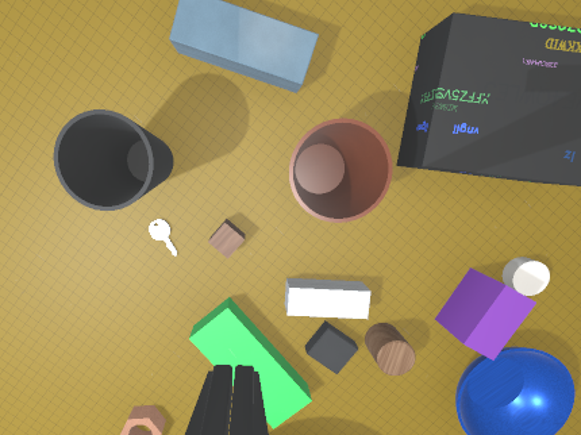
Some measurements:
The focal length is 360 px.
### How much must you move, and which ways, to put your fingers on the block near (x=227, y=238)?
1.8 cm to the left, 0.4 cm up, 21.4 cm forward

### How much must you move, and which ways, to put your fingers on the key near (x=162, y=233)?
8.3 cm to the left, 0.5 cm up, 23.5 cm forward

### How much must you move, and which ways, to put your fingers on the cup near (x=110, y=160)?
11.7 cm to the left, 7.5 cm up, 20.0 cm forward

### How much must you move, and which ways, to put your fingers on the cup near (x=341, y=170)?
8.9 cm to the right, 6.5 cm up, 23.5 cm forward

